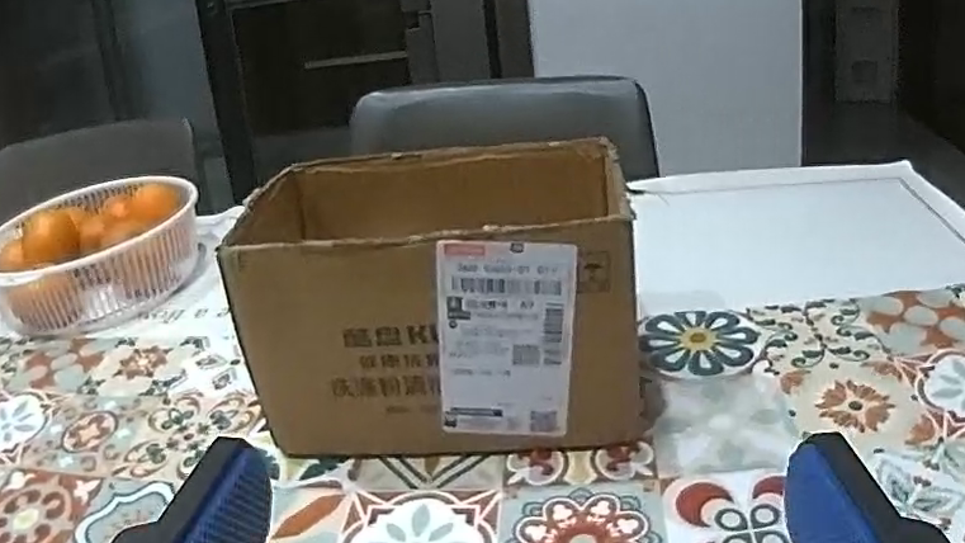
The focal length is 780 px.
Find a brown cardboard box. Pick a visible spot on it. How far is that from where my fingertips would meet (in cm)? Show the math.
Where the fingertips would meet: pixel (530, 445), depth ≈ 12.9 cm
Brown cardboard box: pixel (326, 263), depth ≈ 41.7 cm
Ahead = object depth - fingertip depth = 41.7 - 12.9 = 28.8 cm
Right of the fingertips ≈ -10.8 cm
Down from the fingertips ≈ -1.8 cm
Total distance = √(ahead² + right² + down²) = √(28.8² + (-10.8)² + (-1.8)²) = 30.8 cm
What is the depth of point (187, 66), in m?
1.81
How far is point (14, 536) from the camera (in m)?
0.41
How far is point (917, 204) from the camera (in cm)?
74.9
